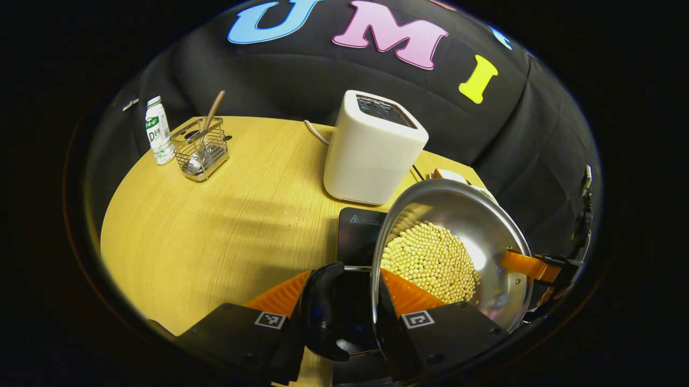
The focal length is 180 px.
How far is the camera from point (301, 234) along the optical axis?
242mm

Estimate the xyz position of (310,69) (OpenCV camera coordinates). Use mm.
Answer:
(-111, -484, 416)

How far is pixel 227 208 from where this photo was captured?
23.4cm

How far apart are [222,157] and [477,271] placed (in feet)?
1.74

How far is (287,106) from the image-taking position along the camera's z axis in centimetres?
52.4

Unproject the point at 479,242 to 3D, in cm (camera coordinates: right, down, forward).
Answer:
(23.0, 8.7, 21.4)

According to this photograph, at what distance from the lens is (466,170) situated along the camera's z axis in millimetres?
513

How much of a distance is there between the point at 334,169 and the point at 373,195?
0.269 ft

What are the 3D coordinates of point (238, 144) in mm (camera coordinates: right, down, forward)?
(-260, -149, 353)

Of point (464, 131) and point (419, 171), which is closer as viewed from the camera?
point (419, 171)

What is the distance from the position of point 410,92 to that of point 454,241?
1.927 ft

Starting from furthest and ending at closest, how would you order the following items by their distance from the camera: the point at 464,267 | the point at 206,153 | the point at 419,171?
the point at 419,171 → the point at 206,153 → the point at 464,267

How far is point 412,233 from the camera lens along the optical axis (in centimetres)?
20.7

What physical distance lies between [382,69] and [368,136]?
482 mm

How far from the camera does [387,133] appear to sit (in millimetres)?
189

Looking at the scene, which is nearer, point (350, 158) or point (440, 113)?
point (350, 158)

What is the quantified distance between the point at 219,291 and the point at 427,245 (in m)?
0.28

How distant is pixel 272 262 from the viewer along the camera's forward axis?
0.20 metres

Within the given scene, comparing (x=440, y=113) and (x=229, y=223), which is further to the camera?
(x=440, y=113)

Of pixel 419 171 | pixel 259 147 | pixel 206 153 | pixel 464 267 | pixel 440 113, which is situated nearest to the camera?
pixel 464 267

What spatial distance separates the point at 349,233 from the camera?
0.20 meters

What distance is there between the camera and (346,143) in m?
0.21

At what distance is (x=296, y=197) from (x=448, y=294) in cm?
29.3
